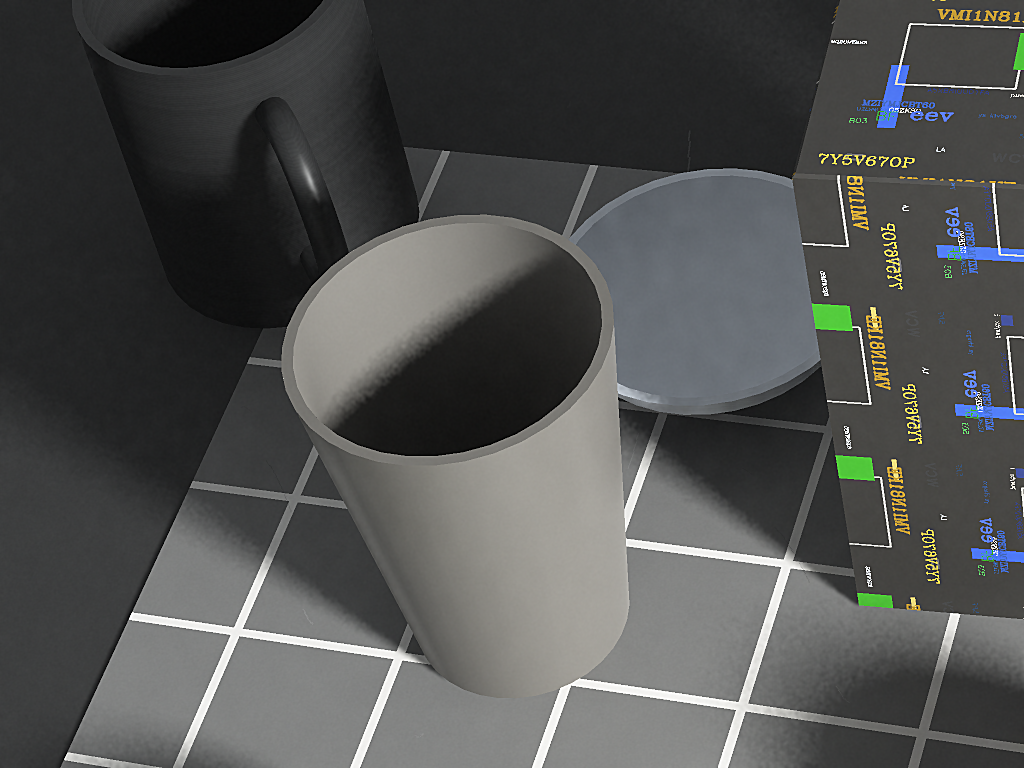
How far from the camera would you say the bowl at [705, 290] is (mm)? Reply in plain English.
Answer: The camera sees the bowl at [705, 290] at a depth of 992 millimeters.
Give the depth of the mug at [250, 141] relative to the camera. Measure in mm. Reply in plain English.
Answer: The mug at [250, 141] is at a depth of 961 millimeters.
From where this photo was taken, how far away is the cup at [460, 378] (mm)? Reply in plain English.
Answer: Measured from the camera, the cup at [460, 378] is 907 millimeters away.
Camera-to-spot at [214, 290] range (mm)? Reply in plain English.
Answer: From the look of it, the spot at [214, 290] is 1012 millimeters from the camera.
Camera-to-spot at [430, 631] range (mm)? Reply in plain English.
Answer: Seen from the camera, the spot at [430, 631] lies at a depth of 893 millimeters.
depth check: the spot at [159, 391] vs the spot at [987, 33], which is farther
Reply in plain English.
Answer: When the spot at [159, 391] and the spot at [987, 33] are compared by camera distance, the farther is the spot at [159, 391].
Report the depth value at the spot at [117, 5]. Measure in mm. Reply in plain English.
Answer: The spot at [117, 5] is at a depth of 998 millimeters.
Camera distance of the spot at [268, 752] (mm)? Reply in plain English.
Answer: The photo places the spot at [268, 752] at a depth of 912 millimeters.
